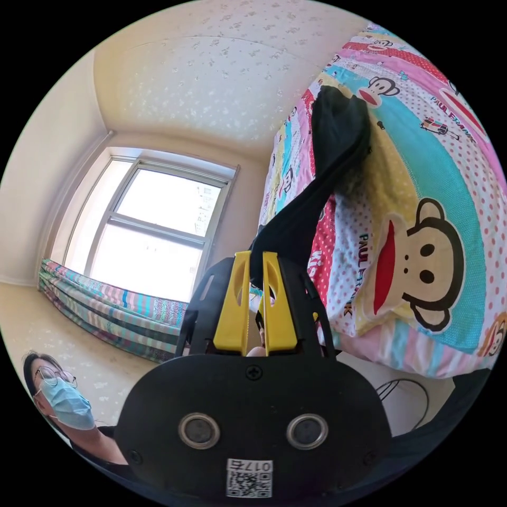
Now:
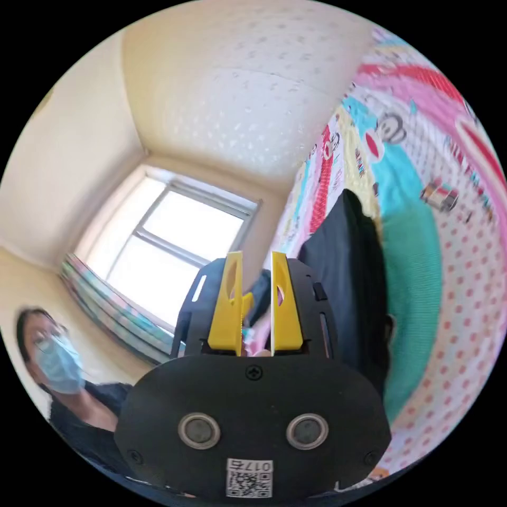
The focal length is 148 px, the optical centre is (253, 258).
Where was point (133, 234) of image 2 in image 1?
[107, 222]
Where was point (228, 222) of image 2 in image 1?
[206, 193]
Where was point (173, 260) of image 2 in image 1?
[153, 240]
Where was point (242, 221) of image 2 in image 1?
[219, 190]
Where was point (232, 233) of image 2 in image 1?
[211, 203]
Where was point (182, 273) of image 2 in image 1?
[167, 252]
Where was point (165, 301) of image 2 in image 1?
[152, 286]
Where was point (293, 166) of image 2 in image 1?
[271, 128]
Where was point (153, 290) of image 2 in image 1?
[137, 277]
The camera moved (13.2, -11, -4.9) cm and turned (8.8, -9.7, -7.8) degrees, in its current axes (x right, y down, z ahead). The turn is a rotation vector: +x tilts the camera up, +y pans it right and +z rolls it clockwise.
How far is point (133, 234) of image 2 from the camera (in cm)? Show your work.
In image 1: (107, 222)
Lens distortion: too large to triangulate
Estimated depth ≈ 143.1 cm
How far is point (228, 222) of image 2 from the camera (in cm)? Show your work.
In image 1: (206, 193)
Lens distortion: too large to triangulate
Estimated depth ≈ 172.5 cm
